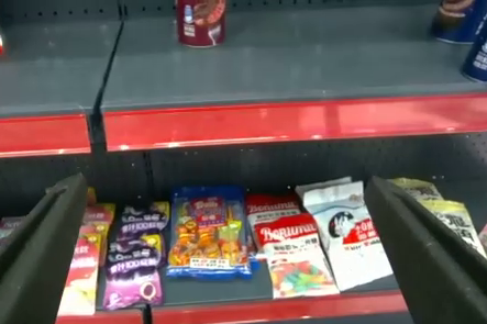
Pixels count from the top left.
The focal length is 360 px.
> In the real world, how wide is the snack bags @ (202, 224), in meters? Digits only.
0.148
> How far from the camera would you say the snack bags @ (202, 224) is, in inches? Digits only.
29.2
